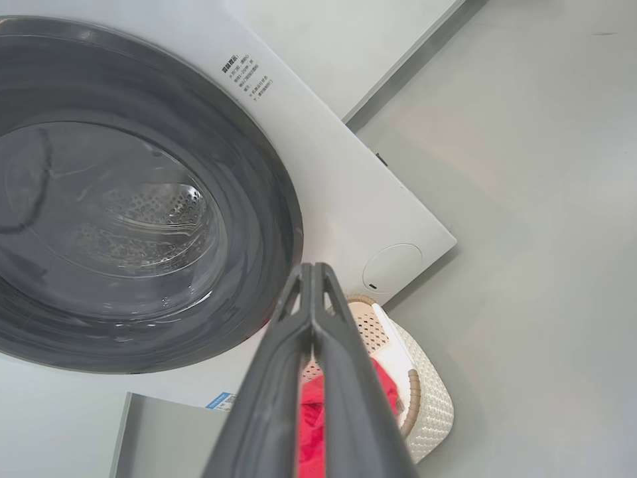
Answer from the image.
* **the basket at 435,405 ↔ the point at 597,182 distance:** 40.8 cm
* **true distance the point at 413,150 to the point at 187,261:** 64.3 cm
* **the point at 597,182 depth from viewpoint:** 47.4 cm
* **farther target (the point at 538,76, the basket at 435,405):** the point at 538,76
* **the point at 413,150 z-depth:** 87.4 cm
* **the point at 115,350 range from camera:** 50.7 cm
